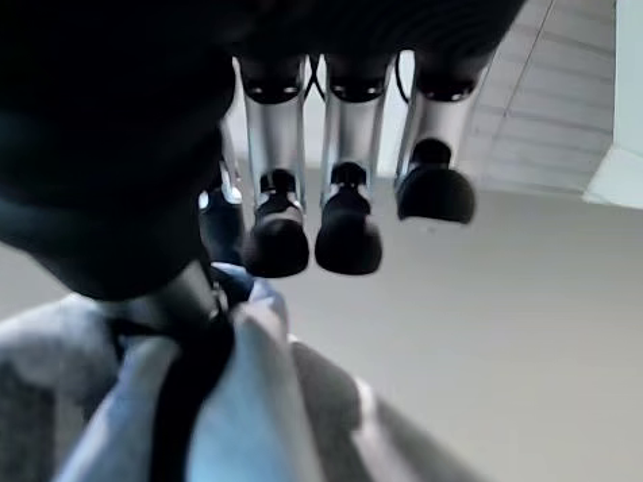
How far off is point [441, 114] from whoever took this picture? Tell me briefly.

12.0 centimetres from the camera.

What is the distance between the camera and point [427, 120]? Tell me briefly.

About 12.3 centimetres.

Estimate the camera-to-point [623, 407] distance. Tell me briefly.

It's 60.9 centimetres away.

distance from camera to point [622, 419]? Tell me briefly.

It's about 59.5 centimetres away.

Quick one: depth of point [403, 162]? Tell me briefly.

Estimated at 13.3 centimetres.

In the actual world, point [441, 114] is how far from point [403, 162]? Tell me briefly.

Somewhere around 1.8 centimetres.

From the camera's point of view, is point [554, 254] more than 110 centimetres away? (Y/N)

N

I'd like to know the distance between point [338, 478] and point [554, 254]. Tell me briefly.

Straight line: 82.5 centimetres.

